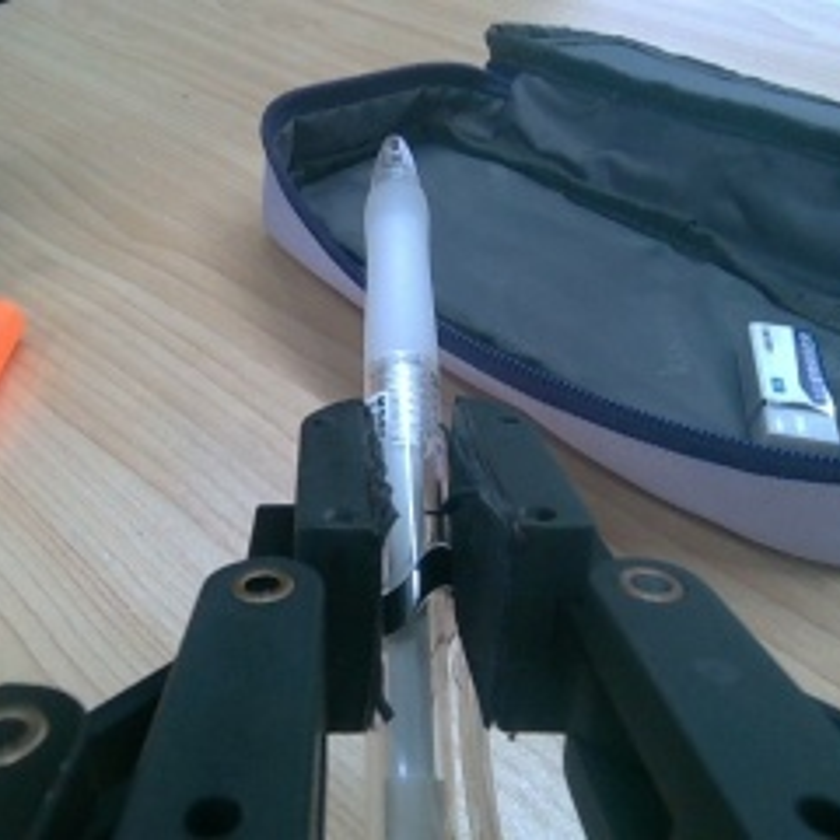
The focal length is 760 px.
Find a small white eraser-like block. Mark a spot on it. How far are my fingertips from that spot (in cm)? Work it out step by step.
Where the fingertips would meet: at (405, 463), depth ≈ 11.2 cm
Small white eraser-like block: at (792, 407), depth ≈ 19.1 cm
Ahead = object depth - fingertip depth = 19.1 - 11.2 = 7.9 cm
Right of the fingertips ≈ 10.4 cm
Down from the fingertips ≈ -0.9 cm
Straight-line distance = sqrt(ahead^2 + right^2 + down^2) = sqrt(7.9^2 + 10.4^2 + (-0.9)^2) = 13.1 cm
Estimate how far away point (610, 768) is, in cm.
6.6
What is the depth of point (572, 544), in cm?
7.2
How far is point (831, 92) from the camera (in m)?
0.340
